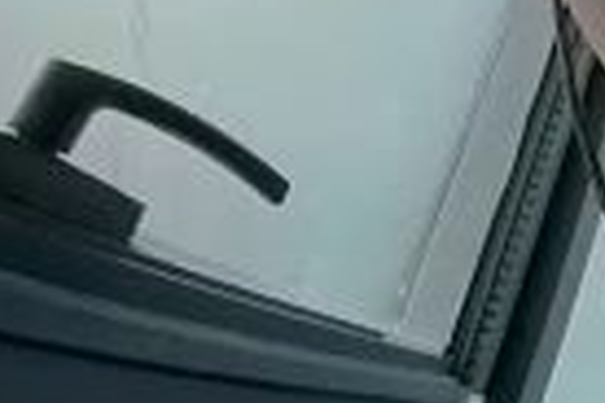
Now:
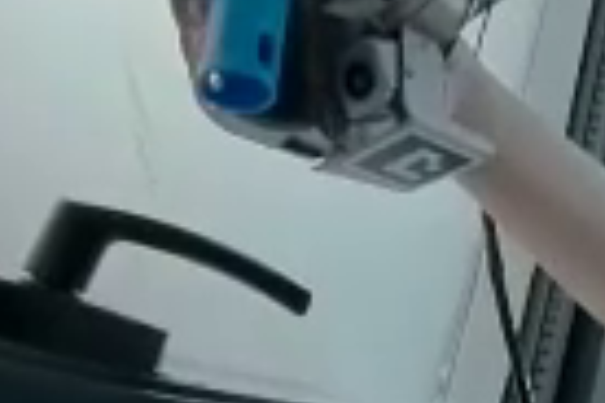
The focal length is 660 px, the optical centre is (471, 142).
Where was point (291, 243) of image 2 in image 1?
[272, 127]
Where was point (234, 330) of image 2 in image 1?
[210, 212]
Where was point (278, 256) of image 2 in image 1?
[259, 141]
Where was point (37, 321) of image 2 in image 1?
[19, 176]
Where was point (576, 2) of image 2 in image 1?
out of view
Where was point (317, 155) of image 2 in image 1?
moved
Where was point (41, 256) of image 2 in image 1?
[28, 112]
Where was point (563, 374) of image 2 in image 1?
[518, 304]
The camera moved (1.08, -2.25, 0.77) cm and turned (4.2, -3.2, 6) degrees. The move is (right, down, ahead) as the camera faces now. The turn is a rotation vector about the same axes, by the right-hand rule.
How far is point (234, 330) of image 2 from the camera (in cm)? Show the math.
Same point in image 1: (210, 212)
Lens distortion: too large to triangulate
Estimated depth ≈ 35.3 cm
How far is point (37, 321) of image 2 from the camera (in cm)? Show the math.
Same point in image 1: (19, 176)
Lens distortion: too large to triangulate
Estimated depth ≈ 22.2 cm
